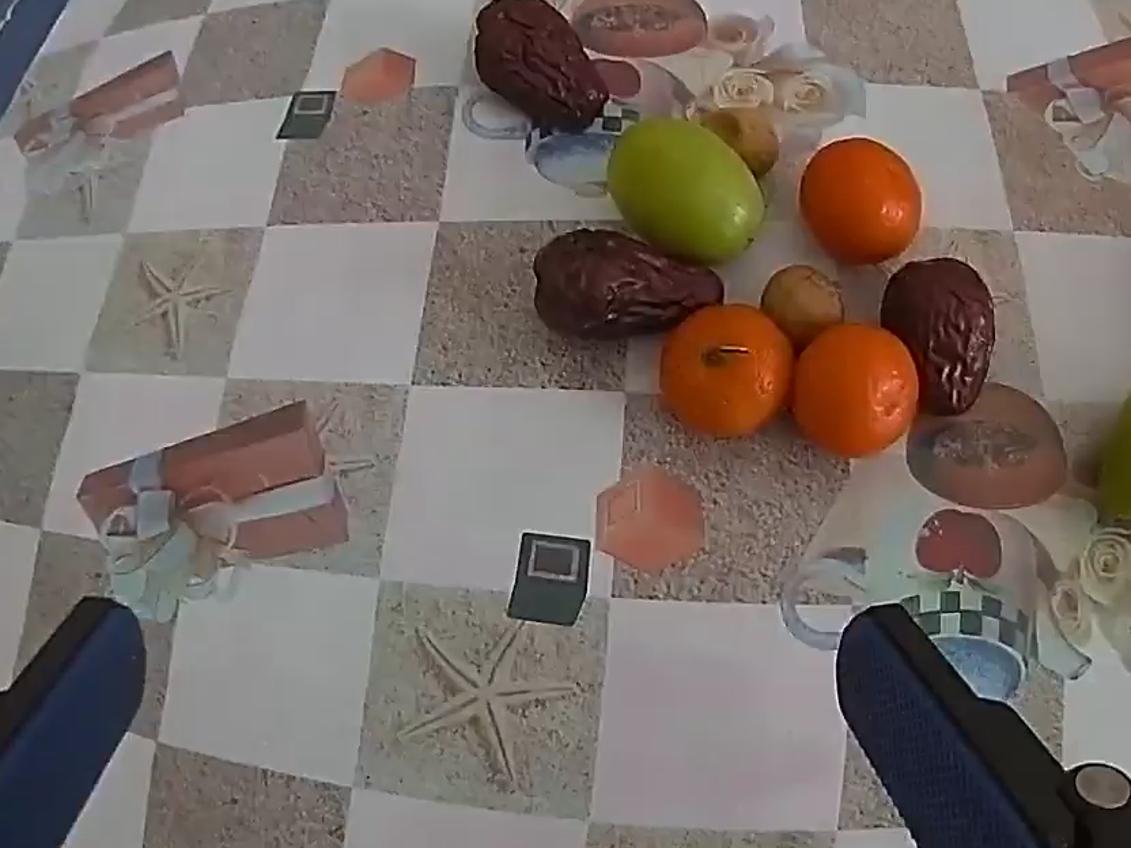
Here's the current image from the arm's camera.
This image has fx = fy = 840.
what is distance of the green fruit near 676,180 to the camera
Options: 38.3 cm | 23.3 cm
23.3 cm
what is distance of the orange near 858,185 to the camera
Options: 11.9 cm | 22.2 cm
22.2 cm
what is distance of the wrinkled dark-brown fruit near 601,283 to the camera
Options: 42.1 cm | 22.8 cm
22.8 cm
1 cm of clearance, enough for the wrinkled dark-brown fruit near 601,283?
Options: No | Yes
No
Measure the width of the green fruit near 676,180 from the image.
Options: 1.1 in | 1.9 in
1.9 in
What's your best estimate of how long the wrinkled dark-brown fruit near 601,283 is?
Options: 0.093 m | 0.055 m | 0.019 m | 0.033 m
0.055 m
